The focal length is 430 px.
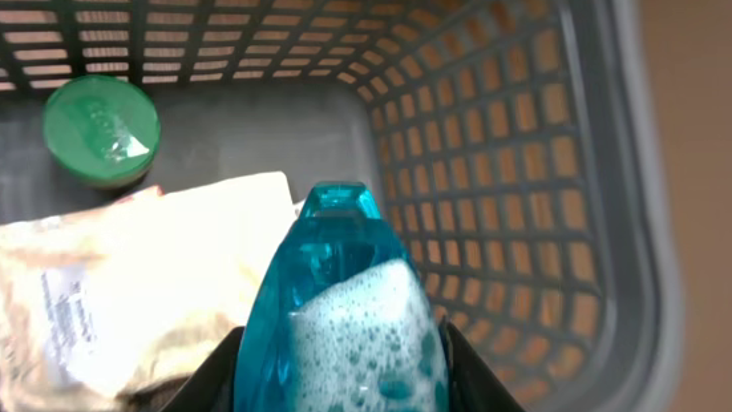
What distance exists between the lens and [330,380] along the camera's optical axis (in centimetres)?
7.1

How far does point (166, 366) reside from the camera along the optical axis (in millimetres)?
281

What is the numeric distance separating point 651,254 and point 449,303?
15.8 cm

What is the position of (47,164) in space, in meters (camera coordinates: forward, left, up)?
(0.308, 0.239, 0.031)

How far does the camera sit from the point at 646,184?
259 mm

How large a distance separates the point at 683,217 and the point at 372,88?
372 mm

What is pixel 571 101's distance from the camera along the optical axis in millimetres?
275

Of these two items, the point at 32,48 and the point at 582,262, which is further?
the point at 582,262

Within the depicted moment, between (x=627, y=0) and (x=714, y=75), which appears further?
(x=714, y=75)

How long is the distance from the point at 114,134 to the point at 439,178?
0.822ft

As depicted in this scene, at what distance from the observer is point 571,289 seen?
299mm

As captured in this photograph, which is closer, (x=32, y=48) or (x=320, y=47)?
(x=32, y=48)

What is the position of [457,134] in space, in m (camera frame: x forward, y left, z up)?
(0.353, -0.074, 0.058)

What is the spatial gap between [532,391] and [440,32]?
254 mm

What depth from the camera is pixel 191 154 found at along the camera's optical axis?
360mm

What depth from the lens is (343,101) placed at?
1.419ft

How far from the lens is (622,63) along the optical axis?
252 millimetres

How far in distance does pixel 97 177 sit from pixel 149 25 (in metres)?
0.10

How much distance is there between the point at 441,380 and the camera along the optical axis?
7.0 cm

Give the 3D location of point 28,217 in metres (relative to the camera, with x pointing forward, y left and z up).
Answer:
(0.301, 0.247, -0.008)

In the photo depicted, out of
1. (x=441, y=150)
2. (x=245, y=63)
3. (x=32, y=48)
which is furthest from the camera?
(x=441, y=150)

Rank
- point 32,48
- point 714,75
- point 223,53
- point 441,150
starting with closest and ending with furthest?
point 32,48
point 223,53
point 441,150
point 714,75

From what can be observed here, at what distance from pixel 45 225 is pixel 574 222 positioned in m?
0.35
